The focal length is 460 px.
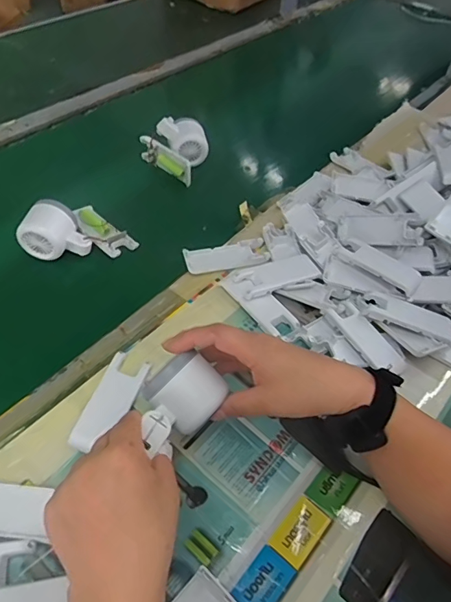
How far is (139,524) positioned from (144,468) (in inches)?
1.26

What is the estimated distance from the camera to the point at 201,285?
555 millimetres

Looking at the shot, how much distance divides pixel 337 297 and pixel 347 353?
83 millimetres

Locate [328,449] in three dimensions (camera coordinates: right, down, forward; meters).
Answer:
(0.090, 0.130, 0.400)

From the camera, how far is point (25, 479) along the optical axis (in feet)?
1.297

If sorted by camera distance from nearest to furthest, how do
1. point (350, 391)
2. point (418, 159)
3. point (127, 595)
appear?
point (127, 595) → point (350, 391) → point (418, 159)

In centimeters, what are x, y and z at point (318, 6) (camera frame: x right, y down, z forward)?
(24.1, -76.4, 118.5)

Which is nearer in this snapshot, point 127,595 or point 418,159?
point 127,595

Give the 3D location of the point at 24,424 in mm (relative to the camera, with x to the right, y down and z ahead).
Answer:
(-187, 115, 425)

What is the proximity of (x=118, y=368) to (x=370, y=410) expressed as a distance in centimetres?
24.4

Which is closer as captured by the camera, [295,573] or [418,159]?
[295,573]

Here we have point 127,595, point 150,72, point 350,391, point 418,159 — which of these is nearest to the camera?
point 127,595

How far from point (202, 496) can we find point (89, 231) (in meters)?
0.361

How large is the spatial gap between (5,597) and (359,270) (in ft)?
1.500

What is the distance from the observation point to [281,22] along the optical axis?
1108mm

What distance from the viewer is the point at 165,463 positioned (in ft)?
1.081

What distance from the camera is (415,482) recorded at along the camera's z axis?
1.180ft

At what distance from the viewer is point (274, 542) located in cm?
38.3

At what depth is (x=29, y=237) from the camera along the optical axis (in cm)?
54.6

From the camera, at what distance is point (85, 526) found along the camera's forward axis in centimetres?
26.7

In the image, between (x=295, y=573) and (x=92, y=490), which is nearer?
(x=92, y=490)

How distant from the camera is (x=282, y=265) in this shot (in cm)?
54.1

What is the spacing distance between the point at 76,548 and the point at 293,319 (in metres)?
0.324
